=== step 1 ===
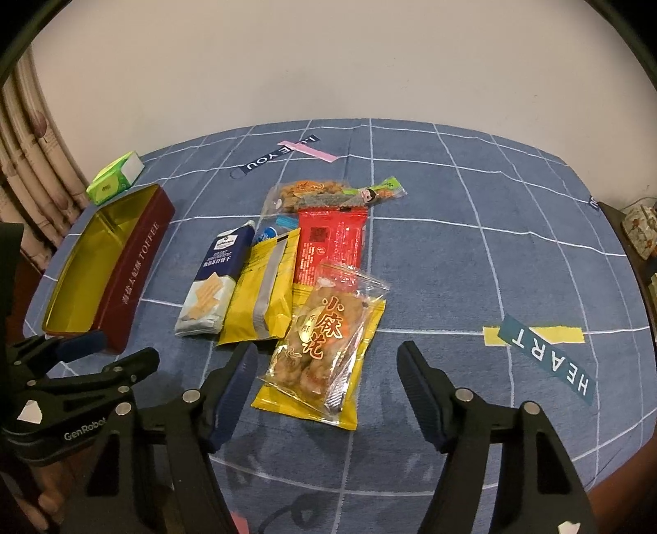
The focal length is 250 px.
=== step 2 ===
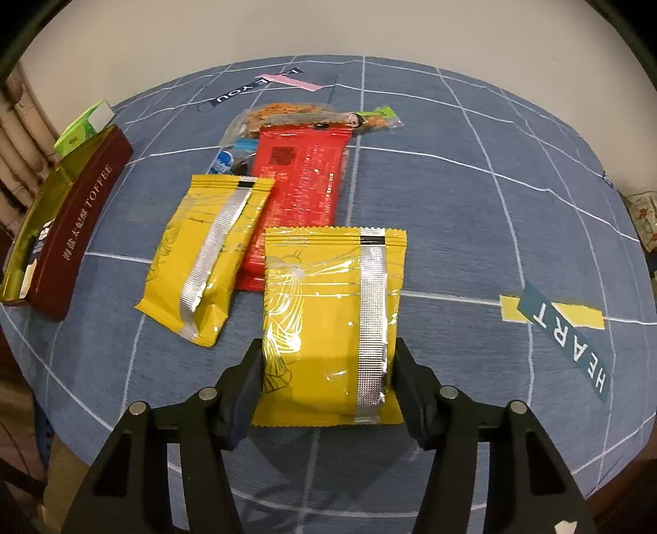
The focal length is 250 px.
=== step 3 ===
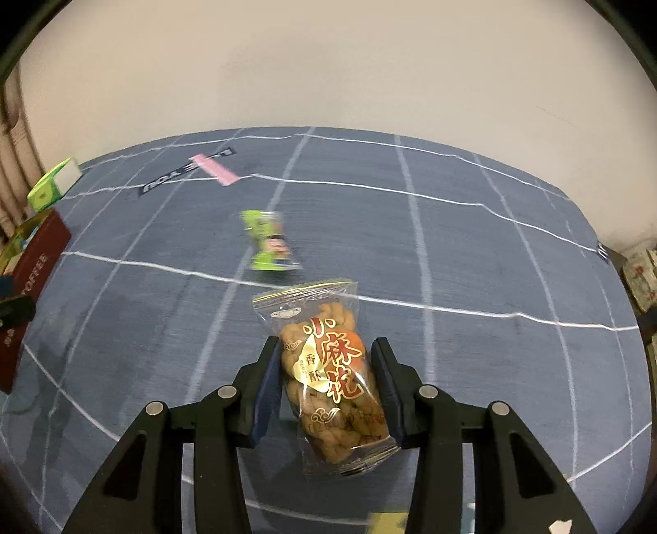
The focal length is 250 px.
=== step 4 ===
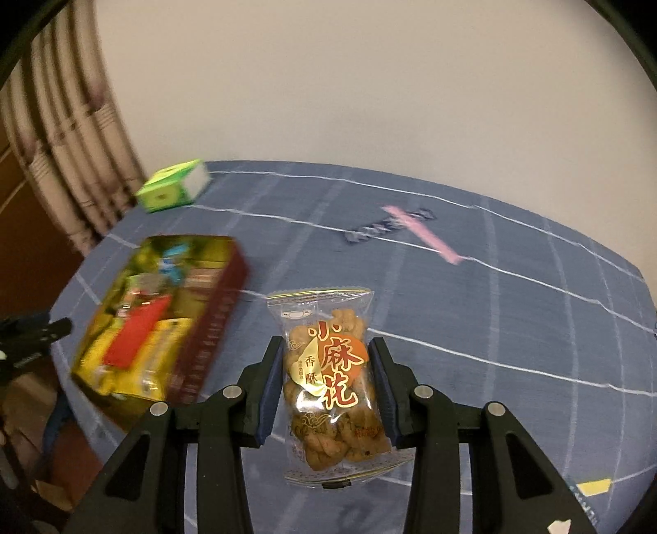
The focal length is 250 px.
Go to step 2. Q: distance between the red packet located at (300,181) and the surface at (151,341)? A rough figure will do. 134 mm.
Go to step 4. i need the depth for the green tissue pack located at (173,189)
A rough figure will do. 399 mm.
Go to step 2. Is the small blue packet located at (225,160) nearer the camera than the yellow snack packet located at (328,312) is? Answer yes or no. No.
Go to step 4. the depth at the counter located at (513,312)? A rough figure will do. 224 mm.
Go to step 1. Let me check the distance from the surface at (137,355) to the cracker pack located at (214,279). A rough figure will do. 96 mm.
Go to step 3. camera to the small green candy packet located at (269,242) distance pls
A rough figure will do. 159 mm.
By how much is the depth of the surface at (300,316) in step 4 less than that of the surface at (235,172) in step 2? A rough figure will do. 26 mm.
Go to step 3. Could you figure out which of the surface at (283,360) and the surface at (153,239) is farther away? The surface at (153,239).
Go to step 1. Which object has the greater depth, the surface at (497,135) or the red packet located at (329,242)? The surface at (497,135).
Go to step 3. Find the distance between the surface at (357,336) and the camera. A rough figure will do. 112 mm.
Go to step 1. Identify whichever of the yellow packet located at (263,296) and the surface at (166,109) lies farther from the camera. The surface at (166,109).
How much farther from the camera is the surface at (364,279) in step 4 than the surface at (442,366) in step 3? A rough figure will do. 149 mm.
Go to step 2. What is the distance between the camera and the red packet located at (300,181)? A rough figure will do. 135 mm.
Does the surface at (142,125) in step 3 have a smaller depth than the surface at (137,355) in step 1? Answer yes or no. No.
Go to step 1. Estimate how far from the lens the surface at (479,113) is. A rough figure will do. 353 mm.
